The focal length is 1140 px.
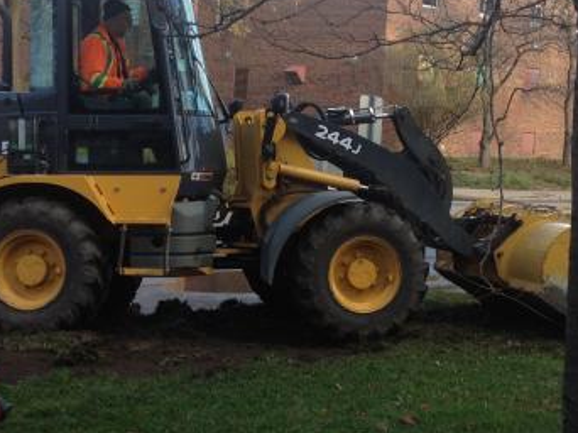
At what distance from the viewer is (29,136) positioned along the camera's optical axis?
27.9 ft

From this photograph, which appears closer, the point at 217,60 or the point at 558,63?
the point at 217,60

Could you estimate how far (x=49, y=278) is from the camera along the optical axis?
8511mm

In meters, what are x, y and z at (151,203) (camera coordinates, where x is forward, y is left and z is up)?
(8.42, 1.01, 0.09)

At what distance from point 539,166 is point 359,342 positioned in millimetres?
33495

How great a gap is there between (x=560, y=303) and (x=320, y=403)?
8.44 feet

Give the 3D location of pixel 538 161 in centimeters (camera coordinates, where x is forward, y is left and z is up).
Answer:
(4267, -936, 206)

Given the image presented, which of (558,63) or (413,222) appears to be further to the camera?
(558,63)

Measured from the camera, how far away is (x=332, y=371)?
732cm

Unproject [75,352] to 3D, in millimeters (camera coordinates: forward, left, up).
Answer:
(7495, 1395, -889)

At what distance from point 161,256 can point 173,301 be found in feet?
3.57

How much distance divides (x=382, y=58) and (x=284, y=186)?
28988 millimetres

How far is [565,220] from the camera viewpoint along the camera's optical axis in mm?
9241

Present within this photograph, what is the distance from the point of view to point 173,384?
6874 mm

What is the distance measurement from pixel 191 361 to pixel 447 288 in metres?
4.60

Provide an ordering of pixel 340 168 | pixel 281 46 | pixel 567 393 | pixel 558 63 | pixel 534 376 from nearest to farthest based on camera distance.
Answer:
pixel 567 393 < pixel 281 46 < pixel 534 376 < pixel 340 168 < pixel 558 63

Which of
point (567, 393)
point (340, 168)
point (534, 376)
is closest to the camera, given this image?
point (567, 393)

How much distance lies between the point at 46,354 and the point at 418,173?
10.4ft

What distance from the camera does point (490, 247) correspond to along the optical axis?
886 cm

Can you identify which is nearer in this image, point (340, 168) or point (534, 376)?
point (534, 376)

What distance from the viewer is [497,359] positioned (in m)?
7.69

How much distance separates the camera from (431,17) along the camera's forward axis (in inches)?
261

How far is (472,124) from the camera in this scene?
40.9 meters
